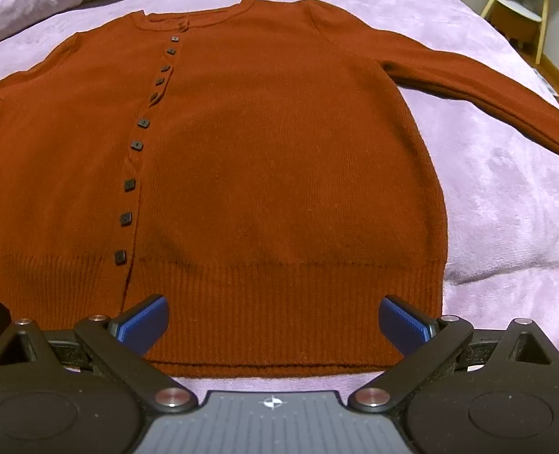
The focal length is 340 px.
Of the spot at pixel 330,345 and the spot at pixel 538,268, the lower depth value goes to the spot at pixel 330,345.
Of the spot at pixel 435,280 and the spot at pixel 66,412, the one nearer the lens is the spot at pixel 66,412.
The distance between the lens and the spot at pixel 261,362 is 190 millimetres.
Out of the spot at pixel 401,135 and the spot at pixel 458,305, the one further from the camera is the spot at pixel 401,135.
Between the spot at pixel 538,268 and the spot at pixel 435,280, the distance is 125 millimetres.
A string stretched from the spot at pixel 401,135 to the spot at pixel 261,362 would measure 206 millimetres.
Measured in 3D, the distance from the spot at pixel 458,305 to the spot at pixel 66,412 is 236 millimetres.
